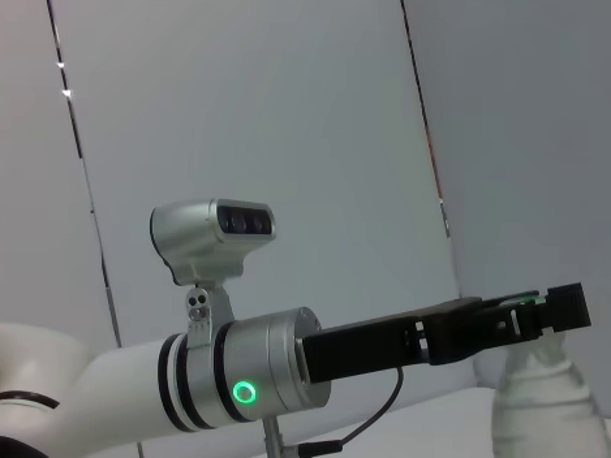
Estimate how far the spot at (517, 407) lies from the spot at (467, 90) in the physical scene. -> 51.5cm
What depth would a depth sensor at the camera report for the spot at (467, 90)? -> 86.7cm
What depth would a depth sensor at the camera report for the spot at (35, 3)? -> 83.0cm
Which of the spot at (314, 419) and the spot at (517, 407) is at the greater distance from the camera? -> The spot at (314, 419)
